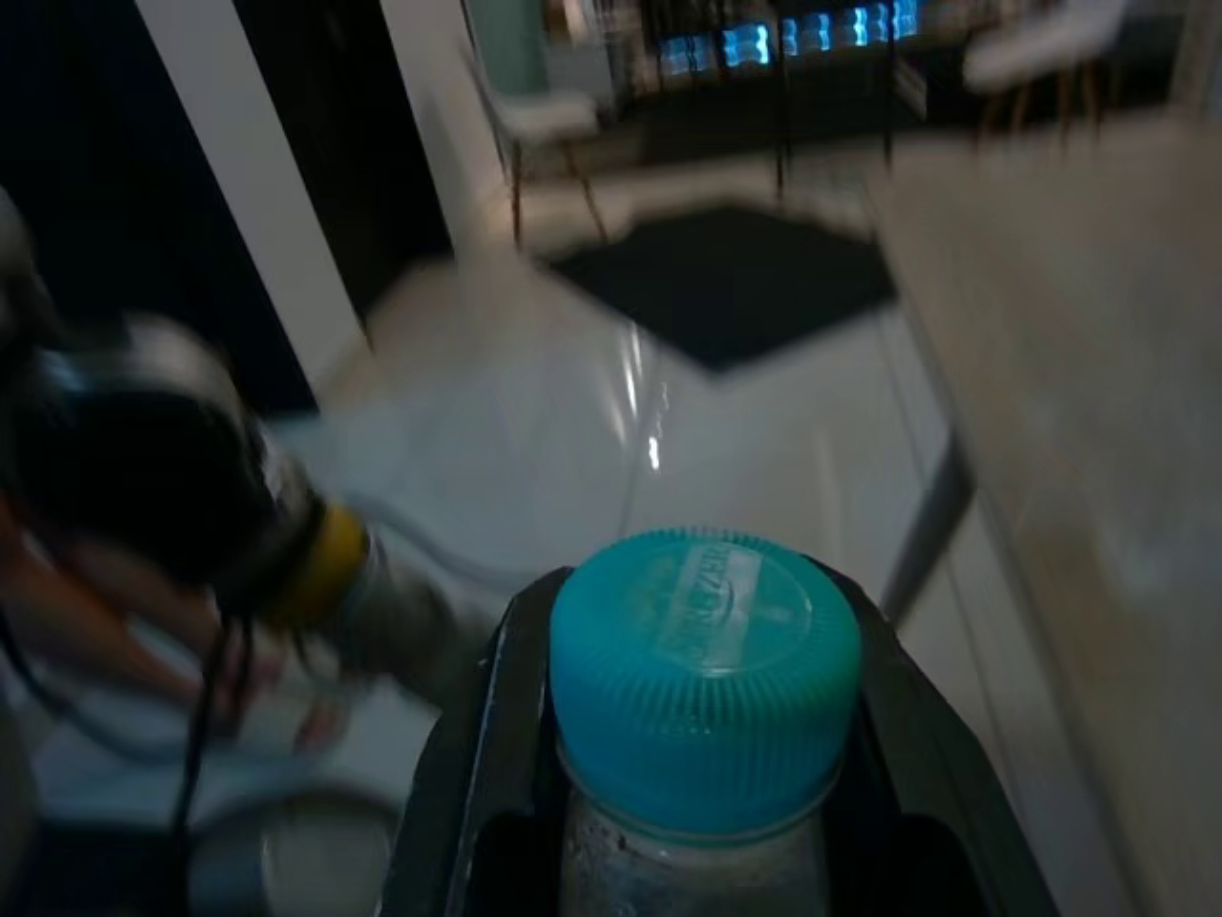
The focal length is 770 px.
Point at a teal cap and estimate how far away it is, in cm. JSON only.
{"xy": [707, 648], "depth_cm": 6.5}
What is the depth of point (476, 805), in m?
0.063
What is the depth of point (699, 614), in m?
0.069
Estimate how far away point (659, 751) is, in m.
0.061
